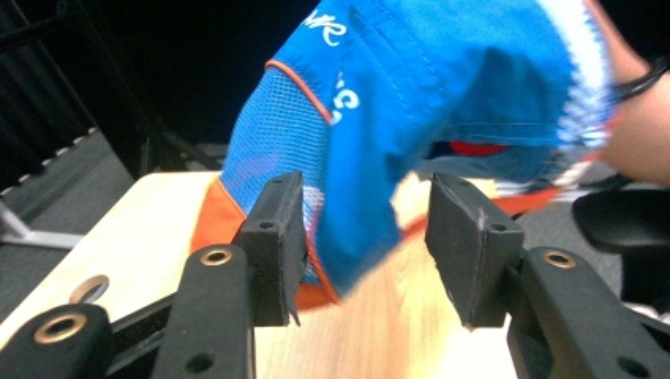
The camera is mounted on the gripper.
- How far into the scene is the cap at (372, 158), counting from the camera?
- 0.142 metres
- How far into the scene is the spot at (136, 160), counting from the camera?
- 1.459 metres
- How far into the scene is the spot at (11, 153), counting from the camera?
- 1.809 metres
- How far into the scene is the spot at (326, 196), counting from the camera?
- 0.143 metres
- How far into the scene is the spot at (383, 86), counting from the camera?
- 0.140 metres
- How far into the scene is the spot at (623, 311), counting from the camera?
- 0.056 metres
